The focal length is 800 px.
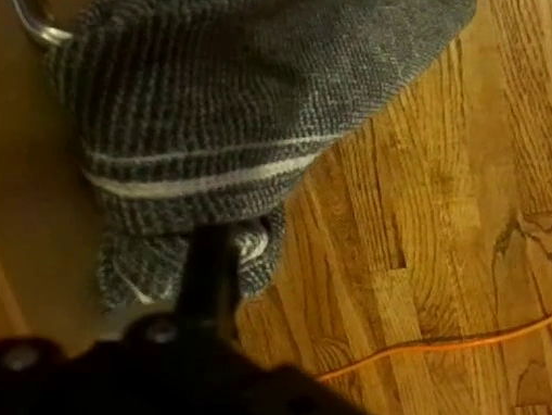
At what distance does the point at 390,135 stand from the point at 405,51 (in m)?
0.699

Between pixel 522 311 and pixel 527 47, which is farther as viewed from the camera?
pixel 522 311

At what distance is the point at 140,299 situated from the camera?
0.241 meters

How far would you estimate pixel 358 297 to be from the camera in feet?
3.959

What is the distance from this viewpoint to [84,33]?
23.7 cm

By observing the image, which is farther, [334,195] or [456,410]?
[456,410]

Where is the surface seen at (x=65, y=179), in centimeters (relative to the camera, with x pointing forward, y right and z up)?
(23.3, -6.1, 0.8)

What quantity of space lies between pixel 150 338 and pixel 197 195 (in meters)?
0.122

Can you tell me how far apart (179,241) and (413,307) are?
0.998 meters

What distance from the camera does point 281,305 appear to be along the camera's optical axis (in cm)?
124.4

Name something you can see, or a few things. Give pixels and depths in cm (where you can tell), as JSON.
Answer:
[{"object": "dark grey knitted towel", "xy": [267, 59], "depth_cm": 27.9}, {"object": "curved silver metal handle", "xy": [27, 7], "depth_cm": 22.5}, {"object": "thin orange cord", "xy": [493, 336]}]

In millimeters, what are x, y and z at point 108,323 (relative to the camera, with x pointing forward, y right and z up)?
(240, -50, -34)

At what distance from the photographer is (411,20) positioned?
0.420 meters

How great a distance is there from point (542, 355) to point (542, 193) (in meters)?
0.269

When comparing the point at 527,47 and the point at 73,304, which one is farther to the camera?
the point at 527,47

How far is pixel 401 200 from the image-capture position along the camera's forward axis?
1.119m

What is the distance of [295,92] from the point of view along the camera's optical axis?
28.6 cm

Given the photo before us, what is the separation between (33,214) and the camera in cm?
21.7
